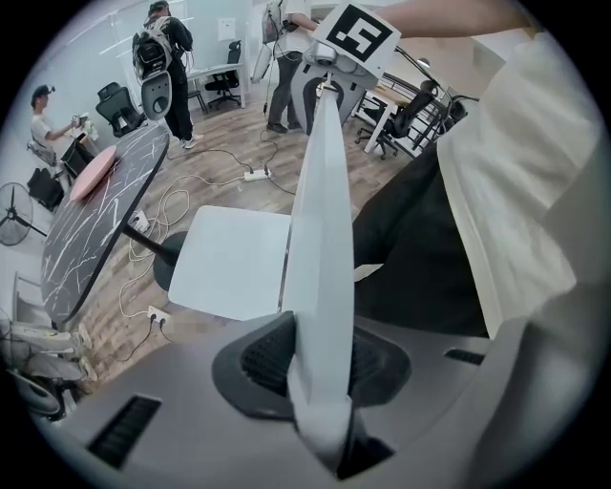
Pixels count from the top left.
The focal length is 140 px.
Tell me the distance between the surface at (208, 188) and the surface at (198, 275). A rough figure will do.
roughly 98 centimeters
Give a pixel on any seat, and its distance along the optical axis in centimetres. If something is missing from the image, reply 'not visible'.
(228, 262), 42 centimeters
